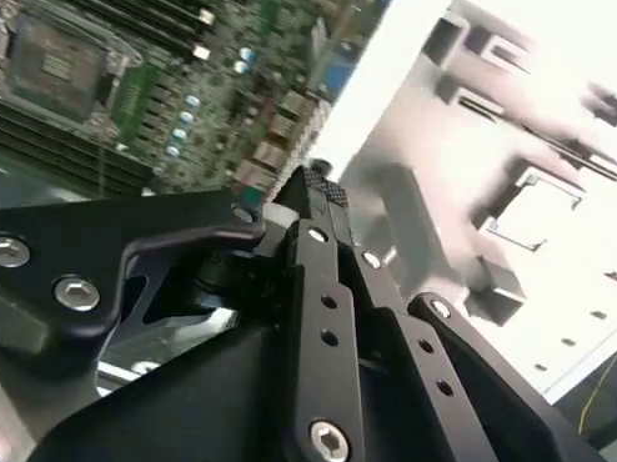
So how far away from us is the spot at (561, 201) in this picture (centimeters)?
38 centimetres.
What distance is there between the spot at (9, 8) and the spot at (369, 0) (centimeters)?
24 centimetres.
Depth of the spot at (405, 461) from the viewer (centimeters)?
8 centimetres.
does the spot at (151, 5) exceed 20 centimetres in distance from the camera
Write 1 for yes and 0 for no.
1
How much depth separates the spot at (68, 336) from the spot at (9, 8) (centimeters)?
23 centimetres.
Compare the spot at (419, 209) with the spot at (369, 0): which one is closer to the camera?
The spot at (369, 0).
